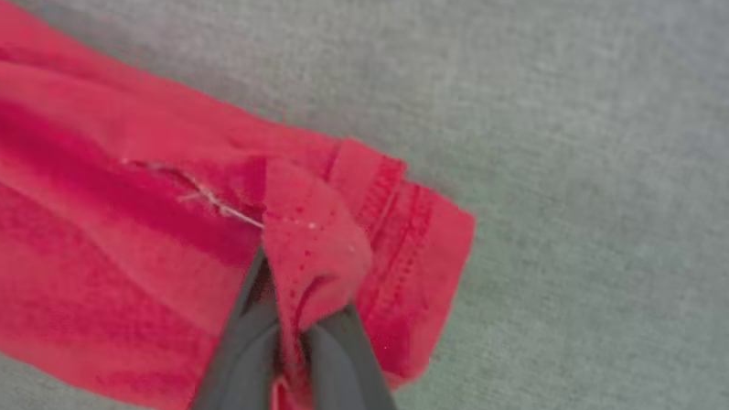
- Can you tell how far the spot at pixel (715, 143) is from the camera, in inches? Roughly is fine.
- Its depth is about 6 in.
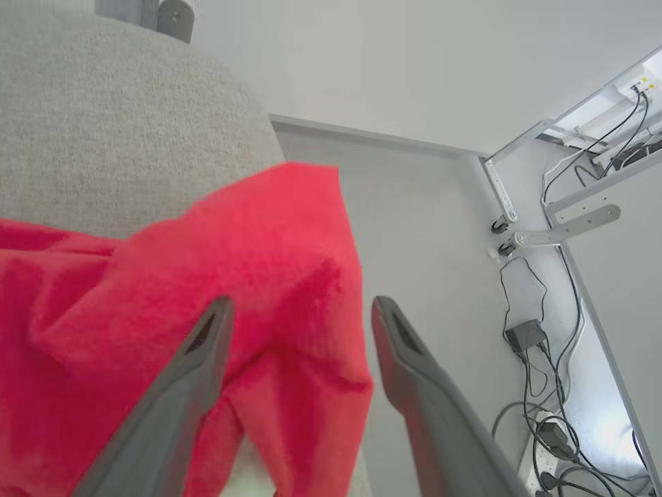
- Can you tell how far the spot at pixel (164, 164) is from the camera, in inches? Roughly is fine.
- Its depth is about 9 in.
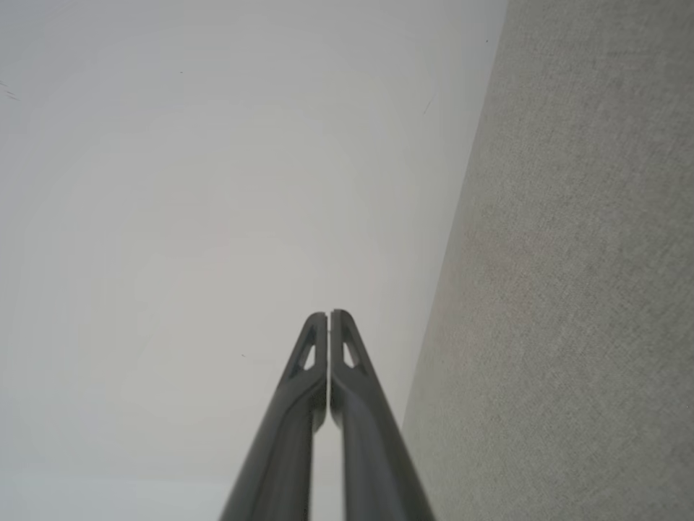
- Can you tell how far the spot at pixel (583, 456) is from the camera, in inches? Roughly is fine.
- Its depth is about 7 in.
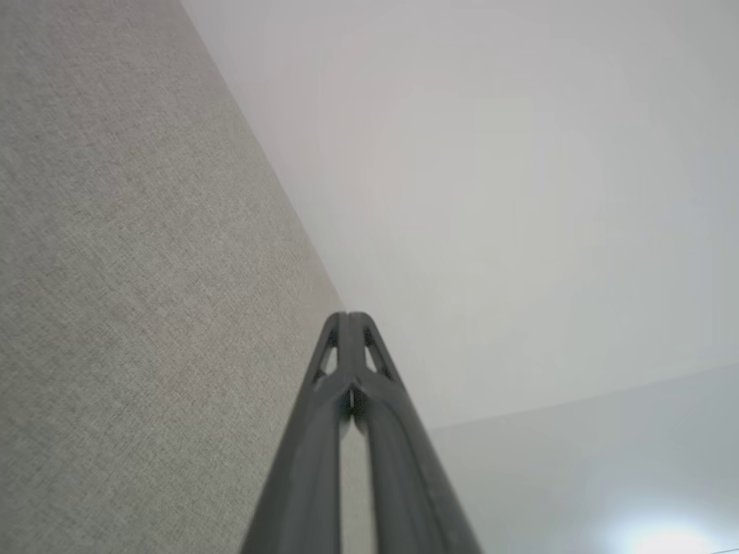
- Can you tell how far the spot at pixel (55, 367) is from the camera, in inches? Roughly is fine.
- Its depth is about 6 in.
